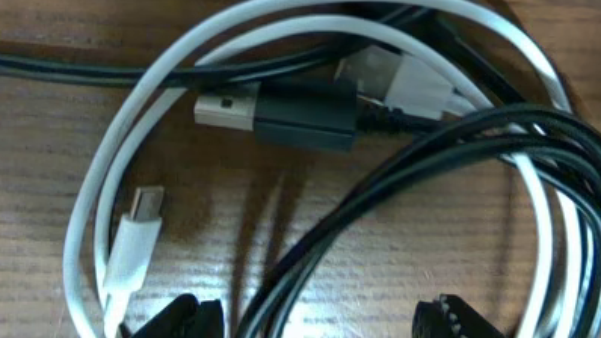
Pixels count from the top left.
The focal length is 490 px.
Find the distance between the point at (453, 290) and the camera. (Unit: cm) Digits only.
12.8
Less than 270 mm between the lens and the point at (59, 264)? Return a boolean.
True
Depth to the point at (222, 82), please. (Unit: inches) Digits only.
4.1
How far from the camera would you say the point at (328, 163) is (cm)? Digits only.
11.7
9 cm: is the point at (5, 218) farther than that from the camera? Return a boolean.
True
